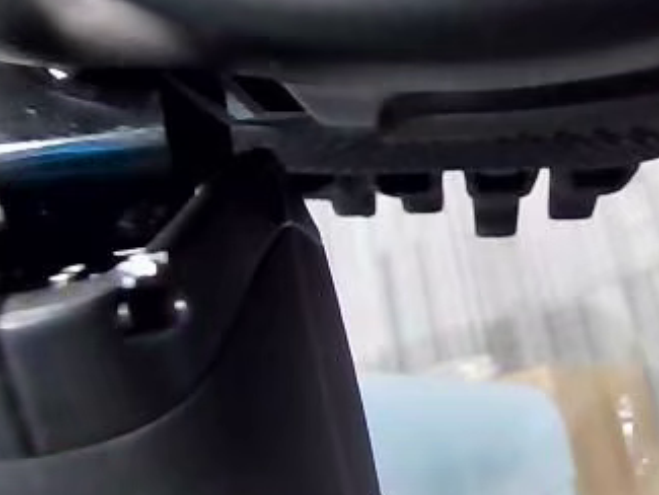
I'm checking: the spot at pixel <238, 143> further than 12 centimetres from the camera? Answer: No
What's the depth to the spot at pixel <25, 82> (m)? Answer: 0.064 metres
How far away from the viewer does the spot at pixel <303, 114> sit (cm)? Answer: 6.9 centimetres
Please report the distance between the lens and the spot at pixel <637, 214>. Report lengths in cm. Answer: 61.3 centimetres
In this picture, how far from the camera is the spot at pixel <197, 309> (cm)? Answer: 5.5 centimetres
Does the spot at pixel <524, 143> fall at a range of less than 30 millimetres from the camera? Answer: No
